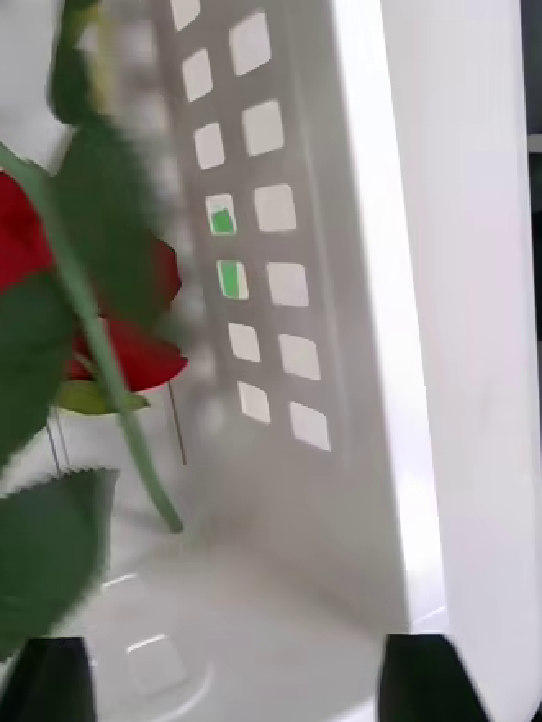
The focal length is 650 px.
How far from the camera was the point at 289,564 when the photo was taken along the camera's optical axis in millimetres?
246

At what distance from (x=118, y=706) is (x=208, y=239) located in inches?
6.44

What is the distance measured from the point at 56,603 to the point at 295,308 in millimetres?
113

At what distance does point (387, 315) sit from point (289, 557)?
112mm

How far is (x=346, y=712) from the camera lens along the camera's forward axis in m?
0.192

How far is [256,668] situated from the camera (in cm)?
20.8

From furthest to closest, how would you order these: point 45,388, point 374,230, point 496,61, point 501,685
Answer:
point 501,685 → point 496,61 → point 374,230 → point 45,388

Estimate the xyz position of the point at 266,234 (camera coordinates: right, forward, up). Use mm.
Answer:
(-2, 213, 42)

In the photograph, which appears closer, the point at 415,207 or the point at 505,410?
the point at 415,207

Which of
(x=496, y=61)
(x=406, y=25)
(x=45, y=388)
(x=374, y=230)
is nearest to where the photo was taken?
(x=45, y=388)

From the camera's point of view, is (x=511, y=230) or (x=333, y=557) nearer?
(x=333, y=557)

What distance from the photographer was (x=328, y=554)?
0.230m

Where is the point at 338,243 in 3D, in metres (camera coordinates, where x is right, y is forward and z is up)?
(0.019, 0.182, 0.033)

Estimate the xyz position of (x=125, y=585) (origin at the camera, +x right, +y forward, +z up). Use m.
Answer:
(-0.058, 0.254, -0.089)

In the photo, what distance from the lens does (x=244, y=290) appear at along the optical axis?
0.236 m

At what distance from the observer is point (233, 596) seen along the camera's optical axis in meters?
0.243

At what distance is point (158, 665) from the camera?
215mm

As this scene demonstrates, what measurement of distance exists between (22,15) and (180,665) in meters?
0.230

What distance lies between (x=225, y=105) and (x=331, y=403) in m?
0.105

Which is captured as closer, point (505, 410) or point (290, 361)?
point (290, 361)

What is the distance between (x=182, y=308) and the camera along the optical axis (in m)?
0.258

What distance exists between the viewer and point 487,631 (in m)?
0.386

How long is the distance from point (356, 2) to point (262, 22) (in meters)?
0.033
